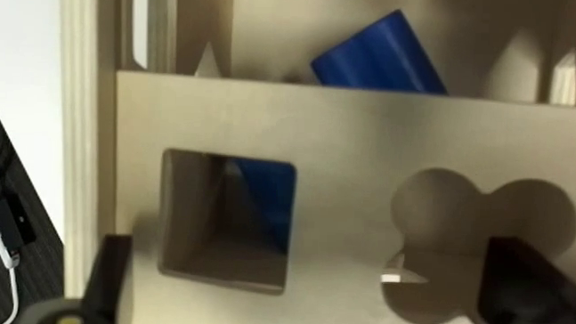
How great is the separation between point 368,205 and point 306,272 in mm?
23

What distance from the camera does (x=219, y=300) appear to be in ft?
0.566

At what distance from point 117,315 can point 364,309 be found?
0.218ft

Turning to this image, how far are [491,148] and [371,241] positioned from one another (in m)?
0.034

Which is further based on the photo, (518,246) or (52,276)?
(52,276)

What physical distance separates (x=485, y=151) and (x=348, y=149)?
0.030 metres

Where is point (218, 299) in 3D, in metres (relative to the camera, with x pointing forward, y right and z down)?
(0.172, -0.019, 0.037)

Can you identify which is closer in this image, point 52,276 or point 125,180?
point 125,180

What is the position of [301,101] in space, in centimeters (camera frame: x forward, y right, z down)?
(16.0, 0.3, -1.4)

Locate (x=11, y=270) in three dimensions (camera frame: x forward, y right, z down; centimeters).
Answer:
(120.4, -53.8, 21.1)

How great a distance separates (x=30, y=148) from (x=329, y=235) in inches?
8.42

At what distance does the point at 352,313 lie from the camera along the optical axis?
6.61 inches

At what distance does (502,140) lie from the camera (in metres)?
0.156

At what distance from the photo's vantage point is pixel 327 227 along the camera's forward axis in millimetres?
165

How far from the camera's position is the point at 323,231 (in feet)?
0.542

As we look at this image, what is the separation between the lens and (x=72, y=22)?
15.9 cm

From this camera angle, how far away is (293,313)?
6.70 inches

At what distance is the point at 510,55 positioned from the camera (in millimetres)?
239

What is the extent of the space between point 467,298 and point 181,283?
0.242 ft

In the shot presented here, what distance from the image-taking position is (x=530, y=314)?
0.482 feet
